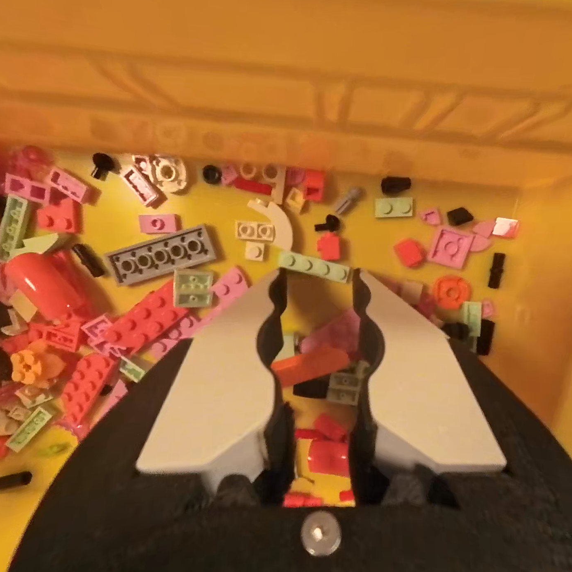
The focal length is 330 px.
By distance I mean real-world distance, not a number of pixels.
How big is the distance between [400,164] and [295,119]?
0.047 m

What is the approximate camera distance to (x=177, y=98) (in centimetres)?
9.2

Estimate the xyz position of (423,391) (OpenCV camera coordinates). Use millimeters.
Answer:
(33, 25, 74)

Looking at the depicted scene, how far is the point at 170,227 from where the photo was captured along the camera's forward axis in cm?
15.6

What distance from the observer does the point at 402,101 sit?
0.249 ft

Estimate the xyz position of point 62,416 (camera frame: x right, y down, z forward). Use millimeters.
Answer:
(-113, 69, 184)

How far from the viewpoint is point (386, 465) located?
0.223 feet

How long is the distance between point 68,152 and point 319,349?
0.138 m

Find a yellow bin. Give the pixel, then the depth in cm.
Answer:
(314, 31), 5.8 cm

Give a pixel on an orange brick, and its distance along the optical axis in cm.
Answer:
(310, 367), 15.3 cm

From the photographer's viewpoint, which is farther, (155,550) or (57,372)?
(57,372)

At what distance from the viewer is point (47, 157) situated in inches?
6.24

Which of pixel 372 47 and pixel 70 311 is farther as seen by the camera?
pixel 70 311

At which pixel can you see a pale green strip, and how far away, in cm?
(314, 267), 15.0 cm

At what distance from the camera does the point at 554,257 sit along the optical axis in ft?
0.374

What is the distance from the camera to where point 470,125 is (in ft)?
0.271

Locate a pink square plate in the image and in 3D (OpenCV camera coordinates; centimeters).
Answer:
[451, 252], at (7.5, -1.5, 14.1)

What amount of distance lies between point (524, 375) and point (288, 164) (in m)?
0.130

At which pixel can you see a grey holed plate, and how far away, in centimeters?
[162, 255], 16.0 centimeters

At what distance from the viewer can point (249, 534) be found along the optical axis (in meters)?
0.049

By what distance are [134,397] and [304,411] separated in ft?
0.352
